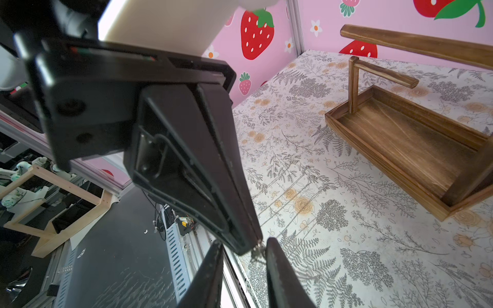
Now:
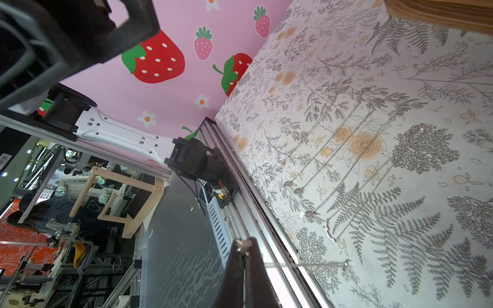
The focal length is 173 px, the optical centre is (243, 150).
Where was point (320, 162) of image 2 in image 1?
[273, 211]
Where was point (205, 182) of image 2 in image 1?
[167, 206]
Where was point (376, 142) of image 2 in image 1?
[309, 205]
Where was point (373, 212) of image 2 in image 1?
[302, 253]
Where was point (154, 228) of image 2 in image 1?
[87, 248]
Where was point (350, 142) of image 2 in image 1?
[294, 200]
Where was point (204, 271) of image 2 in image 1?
[152, 297]
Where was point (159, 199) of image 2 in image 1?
[101, 215]
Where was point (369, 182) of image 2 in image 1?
[302, 231]
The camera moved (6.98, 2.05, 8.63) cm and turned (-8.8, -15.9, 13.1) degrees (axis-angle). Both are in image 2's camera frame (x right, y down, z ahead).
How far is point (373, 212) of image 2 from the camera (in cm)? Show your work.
In image 1: (302, 253)
Lens distortion: small, but non-square pixels can throw off triangulation
Estimated depth: about 22.7 cm
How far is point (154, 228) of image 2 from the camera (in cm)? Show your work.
In image 1: (87, 248)
Lens distortion: small, but non-square pixels can throw off triangulation
Estimated depth: about 66.9 cm
